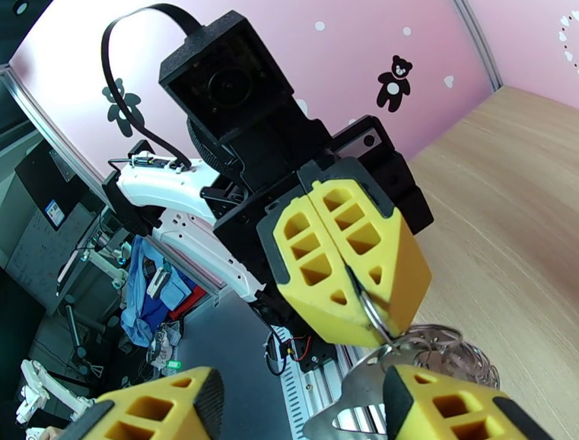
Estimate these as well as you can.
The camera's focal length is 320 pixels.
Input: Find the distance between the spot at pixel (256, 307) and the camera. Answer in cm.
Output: 49.9
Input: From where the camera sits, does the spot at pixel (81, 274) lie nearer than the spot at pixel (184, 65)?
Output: No.
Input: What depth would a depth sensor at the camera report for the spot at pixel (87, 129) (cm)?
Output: 62.2
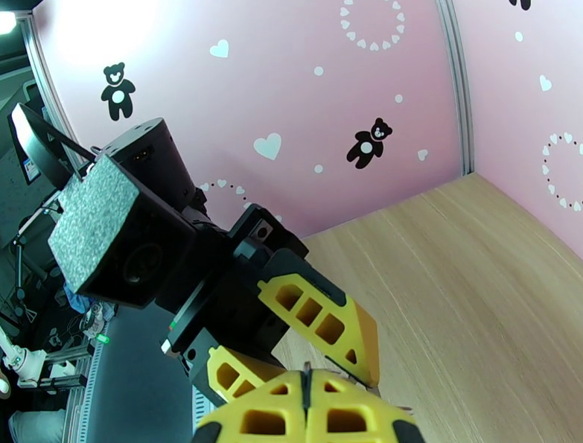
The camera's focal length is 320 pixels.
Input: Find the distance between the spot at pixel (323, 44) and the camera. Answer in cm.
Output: 64.6
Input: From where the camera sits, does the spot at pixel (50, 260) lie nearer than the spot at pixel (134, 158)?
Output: No.
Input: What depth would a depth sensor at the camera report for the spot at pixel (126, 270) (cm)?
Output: 10.1
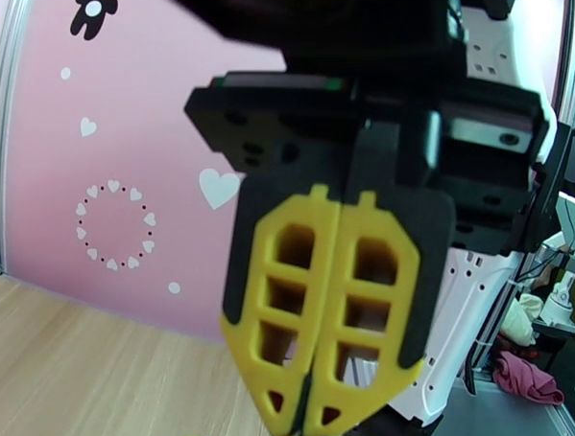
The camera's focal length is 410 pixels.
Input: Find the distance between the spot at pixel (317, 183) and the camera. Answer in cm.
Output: 9.8
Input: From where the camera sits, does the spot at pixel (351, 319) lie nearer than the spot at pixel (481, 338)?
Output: Yes.
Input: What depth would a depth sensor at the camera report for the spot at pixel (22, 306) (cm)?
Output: 57.1
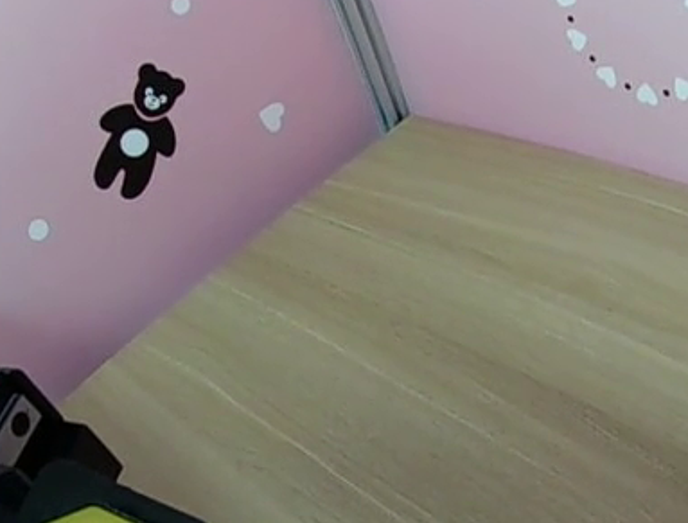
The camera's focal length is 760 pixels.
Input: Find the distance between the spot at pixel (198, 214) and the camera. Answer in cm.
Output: 86.1
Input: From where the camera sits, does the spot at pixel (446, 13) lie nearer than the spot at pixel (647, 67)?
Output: No.
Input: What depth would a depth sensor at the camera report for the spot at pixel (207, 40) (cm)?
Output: 81.5
